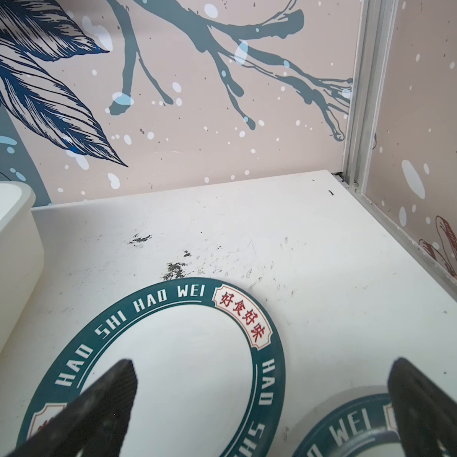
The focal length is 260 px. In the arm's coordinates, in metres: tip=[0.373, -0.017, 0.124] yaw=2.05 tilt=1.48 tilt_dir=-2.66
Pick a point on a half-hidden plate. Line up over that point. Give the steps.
Half-hidden plate: pixel (354, 429)
Going straight down, the gripper lands: below the picture
Offset right in the picture ≈ 0.057 m
Offset up in the picture ≈ 0.021 m
Picture right, in the arm's axes = (cos(yaw), sin(yaw)) = (cos(2.05), sin(2.05)) = (-0.461, 0.887)
Picture up, in the arm's axes = (-sin(yaw), cos(yaw)) = (-0.887, -0.461)
Move = offset right * picture right + offset up * picture up = 0.057 * (-0.461, 0.887) + 0.021 * (-0.887, -0.461) = (-0.045, 0.041) m
New position = tip + move = (0.373, -0.017) + (-0.045, 0.041) = (0.328, 0.024) m
Distance to move = sqrt((-0.045)^2 + 0.041^2) = 0.061 m
Lined up already (within 0.02 m)? 0.061 >= 0.02, so no
